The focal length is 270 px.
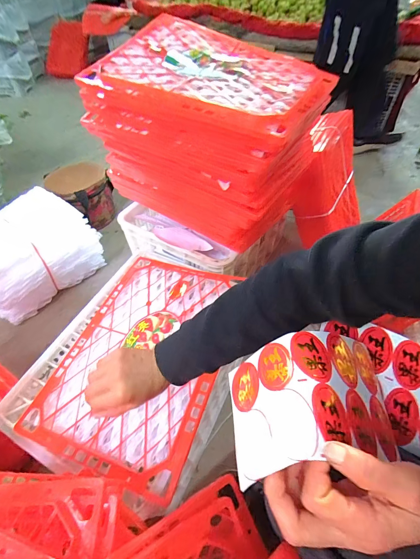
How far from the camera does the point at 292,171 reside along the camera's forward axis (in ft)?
2.003

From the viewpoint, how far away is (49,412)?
0.467 metres

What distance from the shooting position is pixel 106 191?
3.636 ft

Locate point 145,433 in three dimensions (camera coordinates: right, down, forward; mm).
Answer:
(-102, 245, 431)

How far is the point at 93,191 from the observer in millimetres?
1050

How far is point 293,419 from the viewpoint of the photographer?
221 millimetres

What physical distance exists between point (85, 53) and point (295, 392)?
2.886 meters

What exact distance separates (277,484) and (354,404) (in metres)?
0.101

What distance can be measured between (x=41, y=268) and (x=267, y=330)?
0.781 metres

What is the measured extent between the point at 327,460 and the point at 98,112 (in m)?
0.641

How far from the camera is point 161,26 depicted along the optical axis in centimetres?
56.0

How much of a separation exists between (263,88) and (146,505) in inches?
26.40

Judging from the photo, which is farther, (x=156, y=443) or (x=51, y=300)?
(x=51, y=300)

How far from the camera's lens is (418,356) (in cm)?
31.9

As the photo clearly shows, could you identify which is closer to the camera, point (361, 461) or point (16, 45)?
point (361, 461)

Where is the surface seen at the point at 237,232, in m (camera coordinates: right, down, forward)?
(0.059, -0.100, 0.578)

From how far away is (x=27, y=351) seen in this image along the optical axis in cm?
84.4

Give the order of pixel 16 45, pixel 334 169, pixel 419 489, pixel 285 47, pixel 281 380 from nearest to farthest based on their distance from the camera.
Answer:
pixel 419 489, pixel 281 380, pixel 334 169, pixel 285 47, pixel 16 45

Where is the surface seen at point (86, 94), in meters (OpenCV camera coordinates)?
(-0.231, -0.347, 0.508)

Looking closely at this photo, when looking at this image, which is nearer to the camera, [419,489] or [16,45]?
[419,489]

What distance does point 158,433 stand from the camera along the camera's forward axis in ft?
1.418

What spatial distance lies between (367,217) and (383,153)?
54.6cm

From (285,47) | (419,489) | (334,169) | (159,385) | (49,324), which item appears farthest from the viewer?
(285,47)
